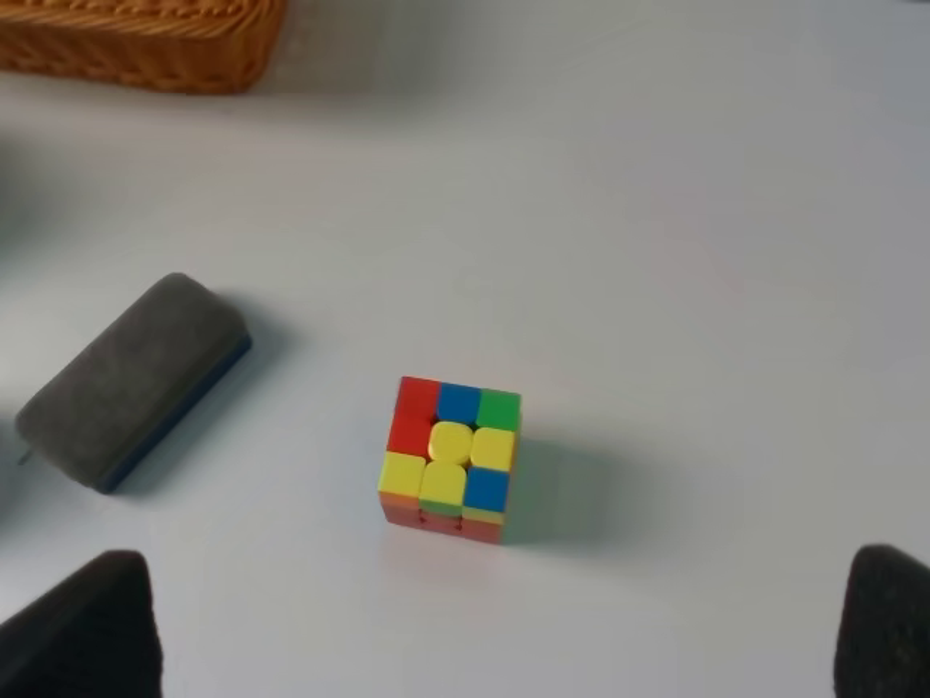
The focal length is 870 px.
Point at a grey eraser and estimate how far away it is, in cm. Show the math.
Position in the image: (131, 380)
Endpoints: (53, 464), (215, 296)
Apparent span = √((215 - 53)² + (464 - 296)²) = 233 px
True span ≈ 11.0 cm
Depth = focal length × true span / apparent span = 870 × 11.0 / 233 = 41.1 cm
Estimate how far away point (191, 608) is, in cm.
41.7
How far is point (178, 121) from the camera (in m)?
0.527
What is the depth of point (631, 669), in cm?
40.3
